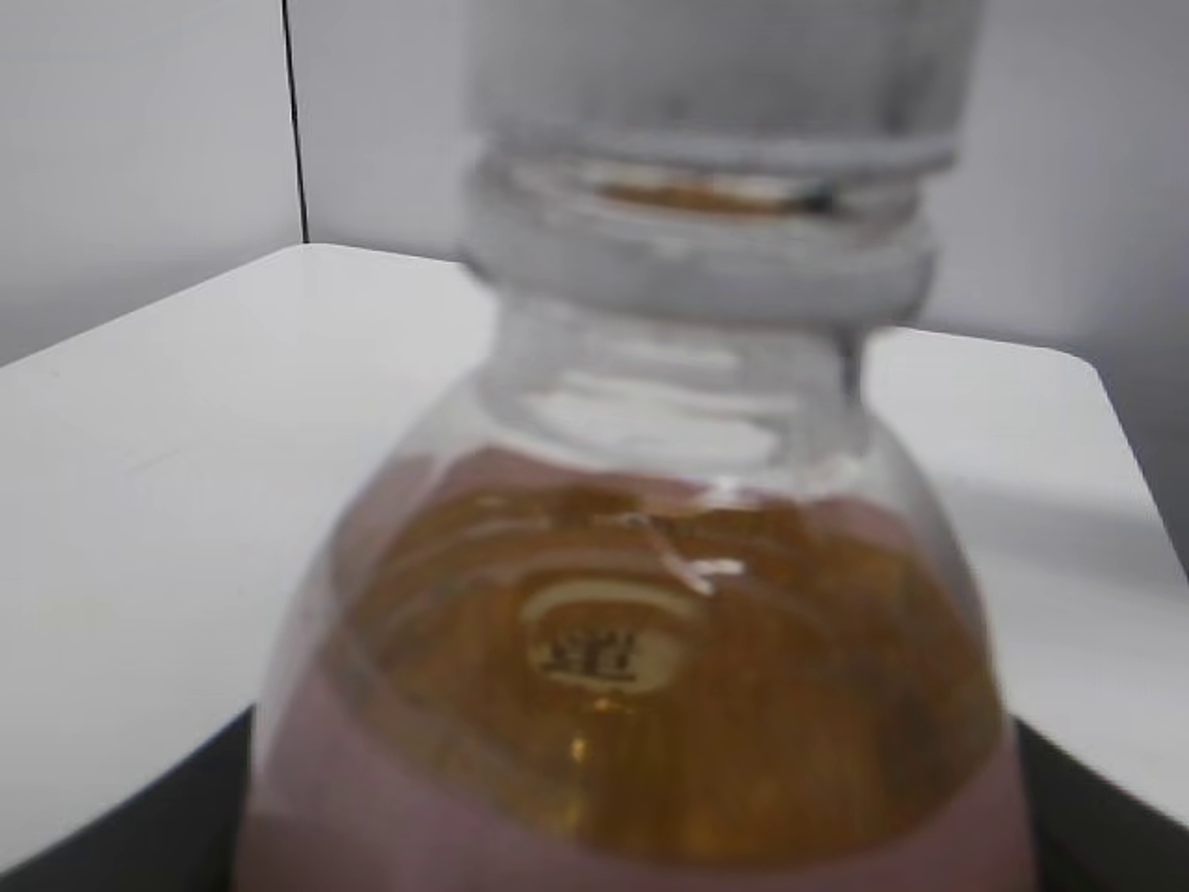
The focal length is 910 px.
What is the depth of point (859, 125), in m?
0.58
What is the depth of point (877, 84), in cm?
57.0
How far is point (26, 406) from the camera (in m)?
0.45
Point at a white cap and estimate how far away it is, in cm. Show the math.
Pixel: (786, 88)
Edges: (474, 89), (965, 89)
Apparent size = 965 - 474 = 491 px
True size ≈ 31.8 cm
Depth = focal length · true size / apparent size = 910 · 31.8 / 491 = 58.9 cm
